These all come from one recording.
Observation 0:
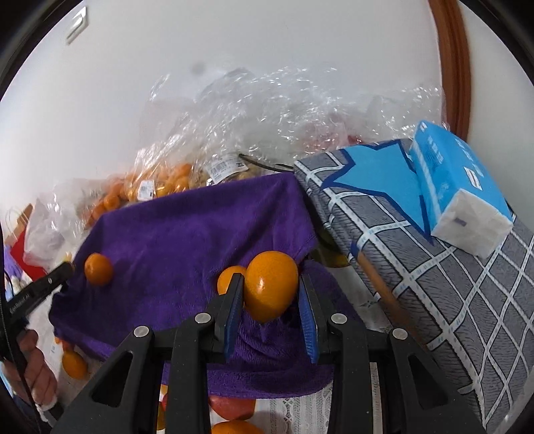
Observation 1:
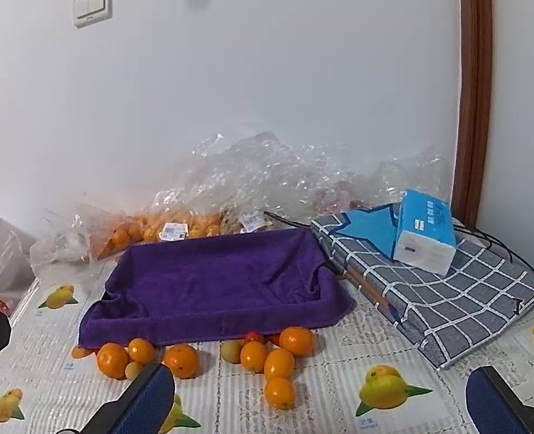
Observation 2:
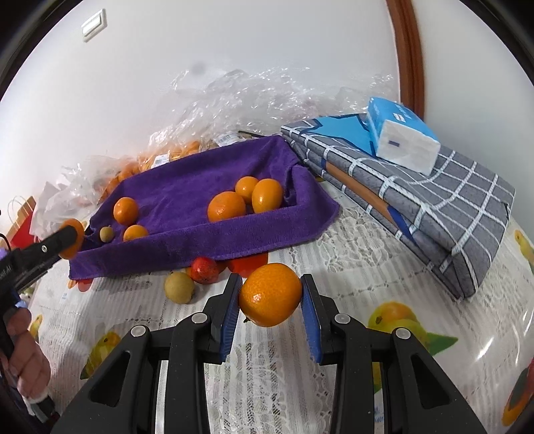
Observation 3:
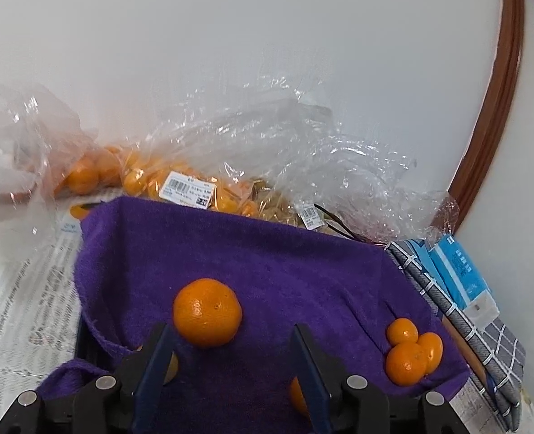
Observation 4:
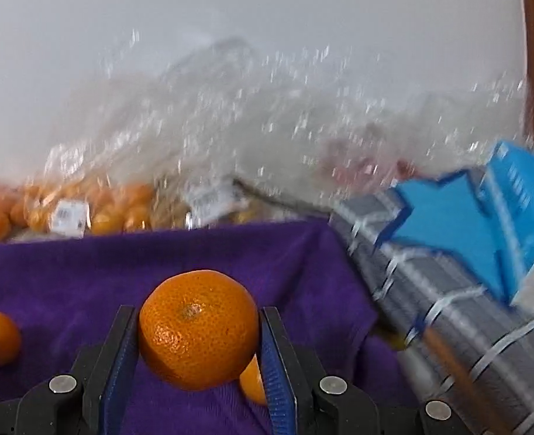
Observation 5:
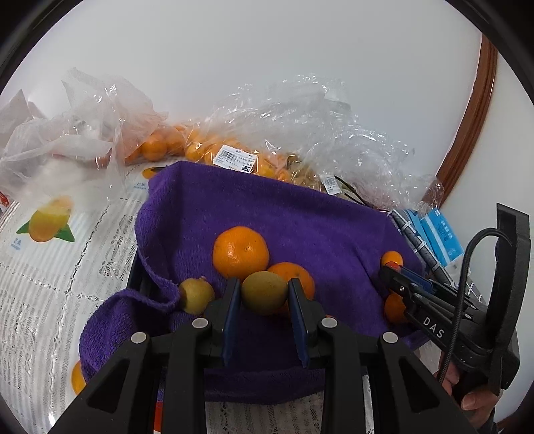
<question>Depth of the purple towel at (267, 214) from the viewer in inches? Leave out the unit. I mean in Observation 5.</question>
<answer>9.4</answer>
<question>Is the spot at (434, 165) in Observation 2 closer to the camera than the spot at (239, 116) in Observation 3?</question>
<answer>Yep</answer>
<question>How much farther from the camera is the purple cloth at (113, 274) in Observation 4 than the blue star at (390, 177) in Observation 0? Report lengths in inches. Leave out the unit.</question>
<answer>3.8</answer>
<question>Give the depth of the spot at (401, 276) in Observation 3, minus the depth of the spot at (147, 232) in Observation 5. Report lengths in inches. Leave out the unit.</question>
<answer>7.4</answer>
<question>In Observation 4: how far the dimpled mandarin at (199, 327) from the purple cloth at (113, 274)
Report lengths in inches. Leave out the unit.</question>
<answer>8.5</answer>
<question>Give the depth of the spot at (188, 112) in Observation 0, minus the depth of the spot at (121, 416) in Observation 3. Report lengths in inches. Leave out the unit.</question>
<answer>10.2</answer>
